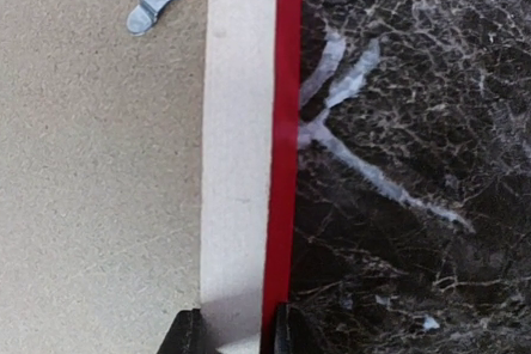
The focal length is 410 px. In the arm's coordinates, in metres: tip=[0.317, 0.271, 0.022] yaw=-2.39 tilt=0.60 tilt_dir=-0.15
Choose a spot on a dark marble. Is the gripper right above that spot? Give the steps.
Dark marble: at (461, 252)
Going straight down, the gripper lands at: (238, 327)
Gap right in the picture: about 0.053 m
Gap up in the picture: about 0.020 m
Picture right, in the arm's axes = (cos(yaw), sin(yaw)) = (cos(-2.39), sin(-2.39)) = (-0.731, -0.683)
Picture up, in the arm's axes = (-sin(yaw), cos(yaw)) = (0.683, -0.731)
Move = gap right * picture right + gap up * picture up = 0.053 * (-0.731, -0.683) + 0.020 * (0.683, -0.731) = (-0.025, -0.051) m
Target = tip + move = (0.317, 0.271) + (-0.025, -0.051) = (0.292, 0.220) m
Length of the move = sqrt((-0.025)^2 + (-0.051)^2) = 0.057 m
Lined up (within 0.02 m)? 0.057 >= 0.02, so no
